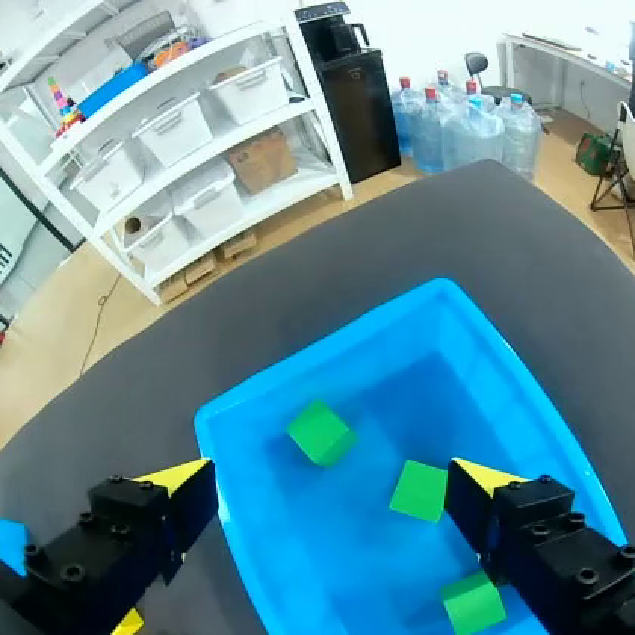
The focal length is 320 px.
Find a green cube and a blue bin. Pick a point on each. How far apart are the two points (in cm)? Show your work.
Green cube: at (318, 431), depth ≈ 18.9 cm
Blue bin: at (343, 575), depth ≈ 16.8 cm
Gap in the image plane ≈ 9.5 cm
Depth gap = 18.9 - 16.8 = 2.1 cm
Total distance = sqrt(gap in the image plane^2 + depth gap^2) = sqrt(9.5^2 + 2.1^2) = 9.7 cm
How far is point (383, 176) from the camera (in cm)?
147.1
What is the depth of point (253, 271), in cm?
31.8
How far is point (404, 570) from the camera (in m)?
0.16
